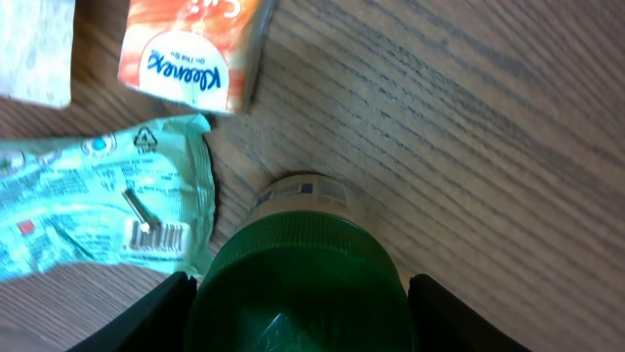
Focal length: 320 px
**Question:** From the camera's perspective, if the gripper moves sideways to knock the small orange packet seen at x=191, y=45 aside, is the gripper side farthest from the small orange packet seen at x=191, y=45 its right or left?
**Answer:** right

**Question:** With respect to the small orange packet seen at x=191, y=45, does a leftward slide of the gripper in the camera image move it away from it or toward it?
**Answer:** toward it

